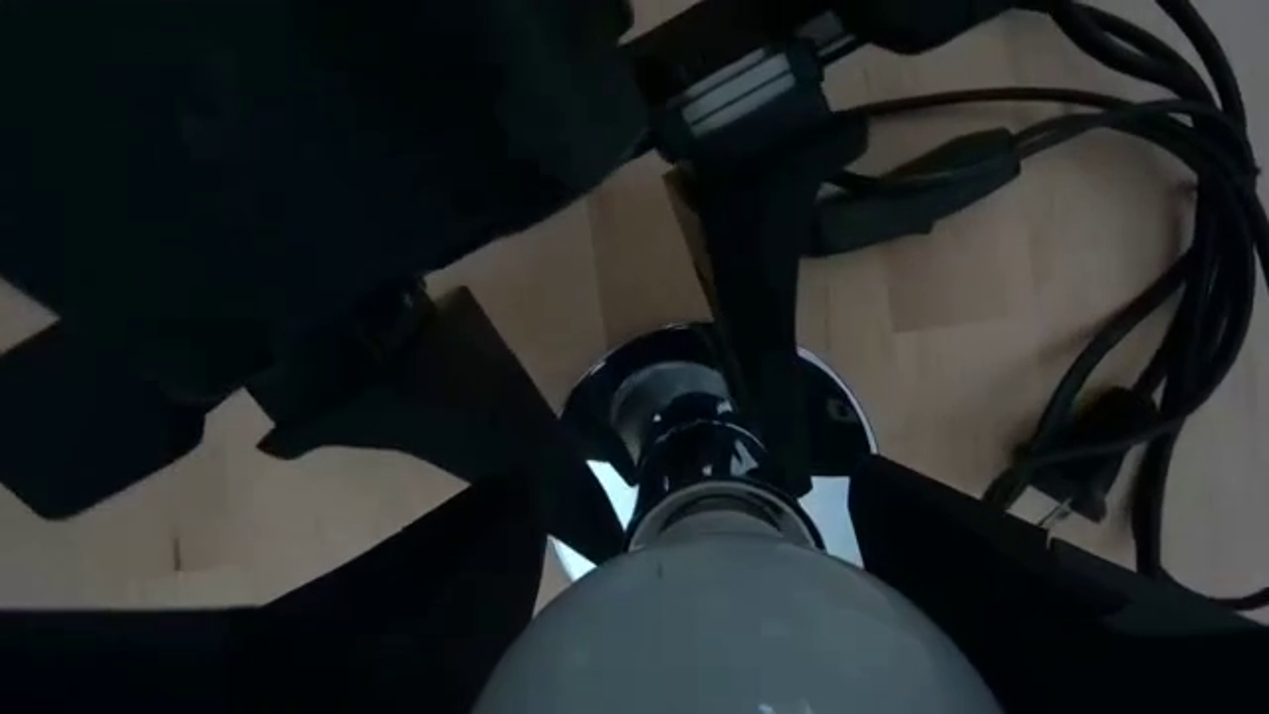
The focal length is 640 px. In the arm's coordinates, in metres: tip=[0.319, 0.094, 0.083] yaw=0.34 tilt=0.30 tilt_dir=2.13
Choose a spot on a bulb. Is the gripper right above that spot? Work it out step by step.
Bulb: pixel (734, 635)
Going straight down, the gripper lands at: (698, 468)
Gap right in the picture ≈ 0.002 m
Gap up in the picture ≈ -0.002 m
Picture right, in the arm's axes = (cos(yaw), sin(yaw)) = (cos(0.34), sin(0.34)) = (0.943, 0.333)
Picture up, in the arm's axes = (-sin(yaw), cos(yaw)) = (-0.333, 0.943)
Move = gap right × picture right + gap up × picture up = 0.002 × (0.943, 0.333) + (-0.002) × (-0.333, 0.943) = (0.003, -0.001) m
Goal = tip + move = (0.319, 0.094) + (0.003, -0.001) = (0.322, 0.093) m
Distance to move = √(0.003² + (-0.001)²) = 0.003 m
Lined up (within 0.02 m)? 0.003 < 0.02, so yes
